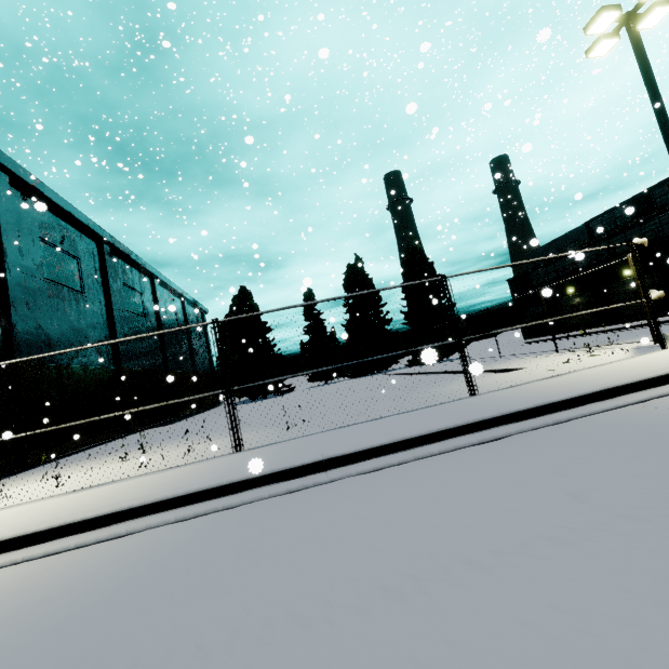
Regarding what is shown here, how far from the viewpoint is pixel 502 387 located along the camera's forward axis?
8.68m

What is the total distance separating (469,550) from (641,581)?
1.01 metres

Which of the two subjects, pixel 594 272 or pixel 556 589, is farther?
pixel 594 272

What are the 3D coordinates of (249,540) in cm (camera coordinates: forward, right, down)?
(369, -91, 220)

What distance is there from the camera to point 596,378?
7.15 m

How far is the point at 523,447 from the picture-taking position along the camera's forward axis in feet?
15.4

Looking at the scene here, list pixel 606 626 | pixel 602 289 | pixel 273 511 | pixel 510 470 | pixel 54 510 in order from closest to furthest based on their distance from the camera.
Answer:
pixel 606 626 → pixel 510 470 → pixel 273 511 → pixel 54 510 → pixel 602 289

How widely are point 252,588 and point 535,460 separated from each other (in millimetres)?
3419

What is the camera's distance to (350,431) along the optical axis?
716cm

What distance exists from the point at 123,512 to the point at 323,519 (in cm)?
322

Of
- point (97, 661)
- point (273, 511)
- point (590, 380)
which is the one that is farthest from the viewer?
point (590, 380)

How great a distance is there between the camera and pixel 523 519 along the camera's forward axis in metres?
2.95

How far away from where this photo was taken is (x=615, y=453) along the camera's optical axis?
12.8 feet

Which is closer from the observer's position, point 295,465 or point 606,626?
point 606,626

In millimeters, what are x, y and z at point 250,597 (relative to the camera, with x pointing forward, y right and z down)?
(2672, -653, 2030)

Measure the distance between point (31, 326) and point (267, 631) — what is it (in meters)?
22.7

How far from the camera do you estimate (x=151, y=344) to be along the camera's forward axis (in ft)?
112

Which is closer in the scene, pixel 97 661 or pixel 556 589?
pixel 556 589

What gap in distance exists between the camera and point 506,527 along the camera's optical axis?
2882 millimetres

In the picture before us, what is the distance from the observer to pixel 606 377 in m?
7.04

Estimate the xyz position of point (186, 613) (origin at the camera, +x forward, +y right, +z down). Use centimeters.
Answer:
(265, -114, 214)

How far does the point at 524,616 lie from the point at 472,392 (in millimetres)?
7280

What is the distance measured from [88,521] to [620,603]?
19.9ft
